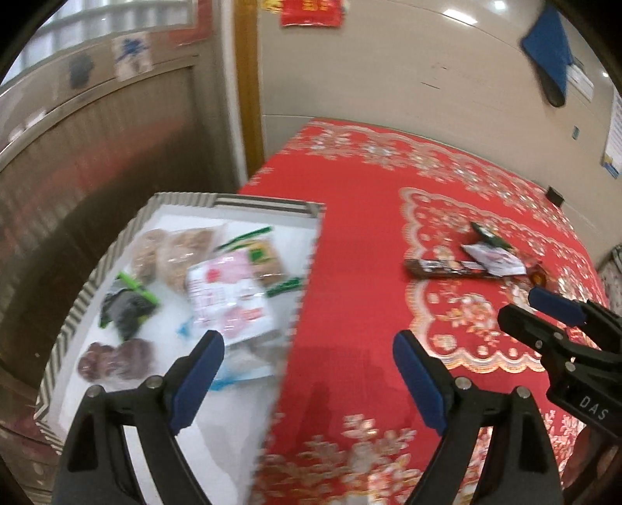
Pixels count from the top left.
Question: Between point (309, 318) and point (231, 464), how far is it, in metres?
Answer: 0.136 metres

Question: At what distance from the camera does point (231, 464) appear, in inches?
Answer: 4.7 inches

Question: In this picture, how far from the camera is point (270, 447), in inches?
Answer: 5.2 inches

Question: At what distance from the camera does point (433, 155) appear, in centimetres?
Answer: 44.2 centimetres

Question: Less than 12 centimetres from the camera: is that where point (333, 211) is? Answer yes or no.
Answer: No

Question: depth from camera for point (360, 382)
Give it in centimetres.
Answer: 16.5 centimetres

